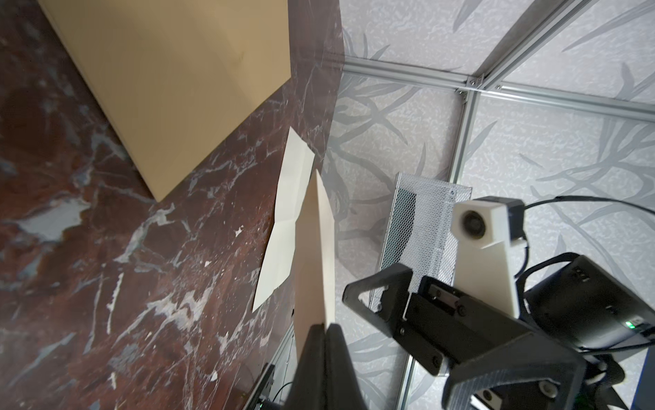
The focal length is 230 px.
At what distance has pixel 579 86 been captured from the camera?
0.58 m

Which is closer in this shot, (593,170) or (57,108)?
(57,108)

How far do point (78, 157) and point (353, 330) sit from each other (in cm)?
76.2

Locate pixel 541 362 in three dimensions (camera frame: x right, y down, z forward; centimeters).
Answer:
(11.2, 7.7, 12.4)

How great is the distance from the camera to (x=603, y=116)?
2.062 feet

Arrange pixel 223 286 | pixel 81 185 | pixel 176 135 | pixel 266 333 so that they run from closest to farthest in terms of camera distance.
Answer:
pixel 81 185 → pixel 176 135 → pixel 223 286 → pixel 266 333

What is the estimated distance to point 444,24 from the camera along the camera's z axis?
1.649ft

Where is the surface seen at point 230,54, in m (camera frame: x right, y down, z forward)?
(-0.073, -0.106, 0.175)

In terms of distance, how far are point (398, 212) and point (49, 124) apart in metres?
0.58

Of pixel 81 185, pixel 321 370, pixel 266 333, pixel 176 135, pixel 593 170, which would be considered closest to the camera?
pixel 321 370

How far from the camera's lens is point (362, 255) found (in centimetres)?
72.4

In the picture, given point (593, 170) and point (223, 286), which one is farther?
point (593, 170)

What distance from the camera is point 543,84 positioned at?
611 mm

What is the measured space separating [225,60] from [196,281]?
166 mm

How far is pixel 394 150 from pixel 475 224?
0.55 m

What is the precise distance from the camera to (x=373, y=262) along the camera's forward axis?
2.362 ft

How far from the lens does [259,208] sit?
0.954ft

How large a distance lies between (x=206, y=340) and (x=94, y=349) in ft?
0.40

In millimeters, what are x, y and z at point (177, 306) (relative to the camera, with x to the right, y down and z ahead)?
(-115, 72, 178)

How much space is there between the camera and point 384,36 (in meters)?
0.57

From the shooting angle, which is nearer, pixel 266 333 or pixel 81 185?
pixel 81 185

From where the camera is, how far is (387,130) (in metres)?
0.71

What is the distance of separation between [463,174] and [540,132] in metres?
0.23
